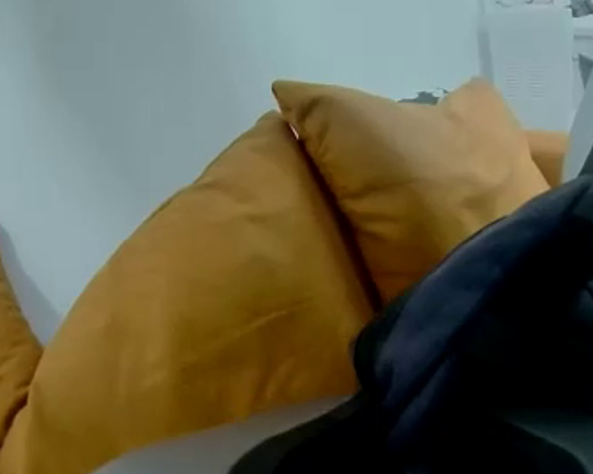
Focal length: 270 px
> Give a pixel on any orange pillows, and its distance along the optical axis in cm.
x=216, y=311, 15.9 centimeters
